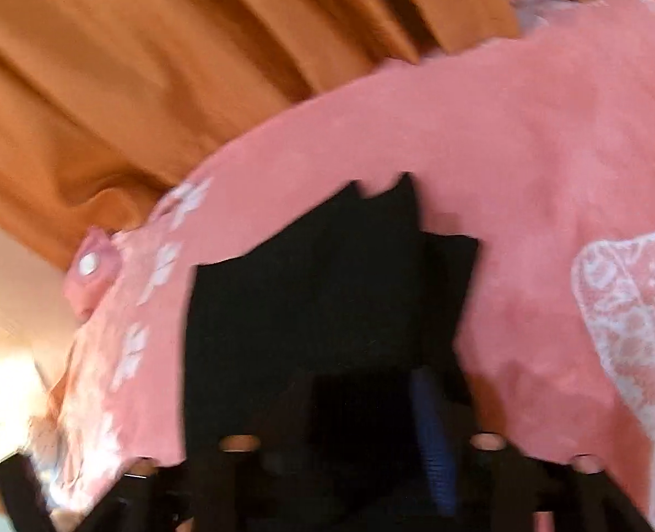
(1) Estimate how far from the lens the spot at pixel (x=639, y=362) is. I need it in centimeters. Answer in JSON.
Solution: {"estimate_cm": 10.0}
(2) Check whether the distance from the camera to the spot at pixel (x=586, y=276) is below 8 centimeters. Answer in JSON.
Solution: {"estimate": false}
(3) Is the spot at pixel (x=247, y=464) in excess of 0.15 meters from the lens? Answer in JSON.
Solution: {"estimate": false}
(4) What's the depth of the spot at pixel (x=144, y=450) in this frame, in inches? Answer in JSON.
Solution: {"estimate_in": 11.2}
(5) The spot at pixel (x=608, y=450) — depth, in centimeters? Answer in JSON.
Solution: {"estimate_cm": 9.1}
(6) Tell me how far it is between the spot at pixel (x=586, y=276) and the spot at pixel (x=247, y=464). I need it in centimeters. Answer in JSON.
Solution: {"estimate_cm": 17.3}
